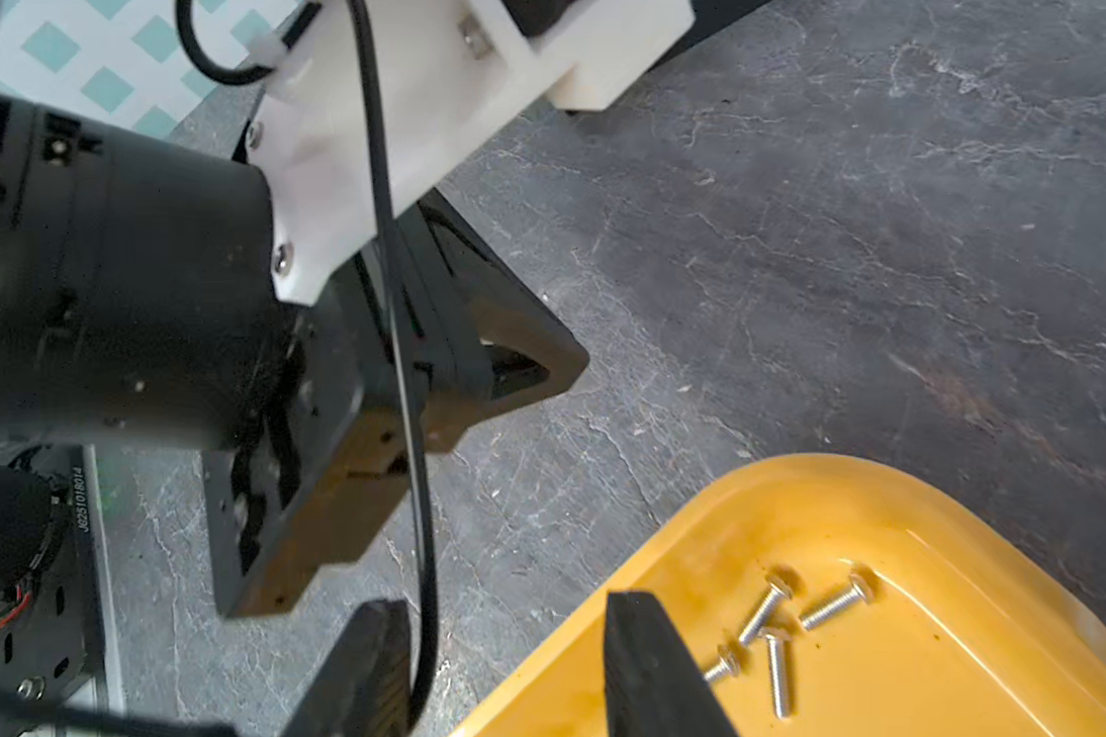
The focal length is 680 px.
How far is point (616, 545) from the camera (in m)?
0.262
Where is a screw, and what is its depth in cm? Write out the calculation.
Pixel: (777, 596)
Edges: (749, 644), (783, 579)
Size in pixels = sqrt((783 - 749)^2 + (644 - 579)^2) = 73 px
Actual size ≈ 2.3 cm
Distance = focal length * actual size / size in pixels = 680 * 2.3 / 73 = 21.4 cm
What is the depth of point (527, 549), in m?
0.276
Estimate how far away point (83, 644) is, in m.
0.351
